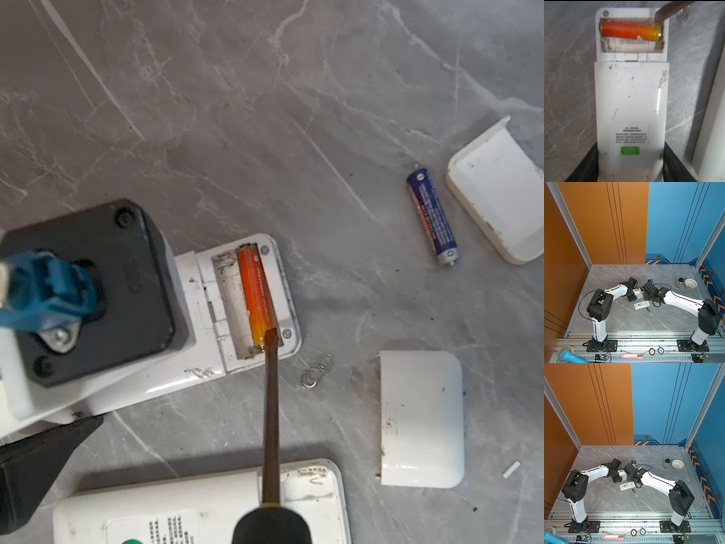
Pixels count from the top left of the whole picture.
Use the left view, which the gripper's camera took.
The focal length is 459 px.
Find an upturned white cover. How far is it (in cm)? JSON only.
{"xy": [516, 195], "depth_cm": 20.8}
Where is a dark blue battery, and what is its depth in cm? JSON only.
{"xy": [431, 215], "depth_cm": 20.5}
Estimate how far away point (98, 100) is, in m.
0.25
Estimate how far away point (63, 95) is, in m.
0.25
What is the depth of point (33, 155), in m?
0.25
